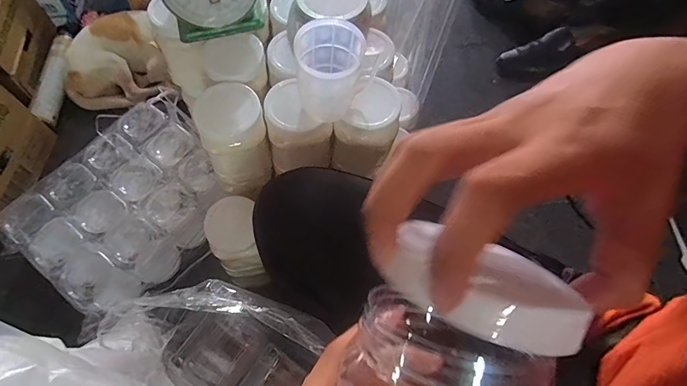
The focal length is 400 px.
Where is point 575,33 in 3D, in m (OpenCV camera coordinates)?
(0.625, -0.434, 1.144)

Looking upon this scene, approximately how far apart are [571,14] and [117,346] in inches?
53.15

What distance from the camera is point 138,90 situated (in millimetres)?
1005

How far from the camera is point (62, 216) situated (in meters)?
0.727

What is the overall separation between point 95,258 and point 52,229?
97 mm

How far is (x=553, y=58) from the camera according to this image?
44.35 inches

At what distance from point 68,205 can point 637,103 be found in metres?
0.877

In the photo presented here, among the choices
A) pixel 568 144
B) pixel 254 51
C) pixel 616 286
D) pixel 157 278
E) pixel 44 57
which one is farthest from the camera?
pixel 44 57

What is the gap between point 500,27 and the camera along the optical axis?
3.987 ft

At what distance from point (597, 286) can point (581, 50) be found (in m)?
1.161

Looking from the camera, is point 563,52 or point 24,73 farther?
point 563,52

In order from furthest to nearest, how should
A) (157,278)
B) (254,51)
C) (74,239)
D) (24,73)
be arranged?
(24,73), (157,278), (74,239), (254,51)

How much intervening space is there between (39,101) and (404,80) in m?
0.901

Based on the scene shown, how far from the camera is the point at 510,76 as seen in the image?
113.1 cm

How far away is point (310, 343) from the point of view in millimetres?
367

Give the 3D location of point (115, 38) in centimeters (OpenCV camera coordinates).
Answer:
(-58.4, -39.6, 96.6)

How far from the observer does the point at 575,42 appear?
3.726ft

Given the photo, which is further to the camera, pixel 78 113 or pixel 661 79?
pixel 78 113

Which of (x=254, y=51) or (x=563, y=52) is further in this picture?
(x=563, y=52)

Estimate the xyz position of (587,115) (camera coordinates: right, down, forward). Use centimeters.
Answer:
(9.8, -3.1, 17.0)

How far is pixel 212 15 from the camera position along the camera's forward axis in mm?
564

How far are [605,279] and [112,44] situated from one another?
1133 millimetres

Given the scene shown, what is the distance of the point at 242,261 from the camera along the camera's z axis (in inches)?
24.21
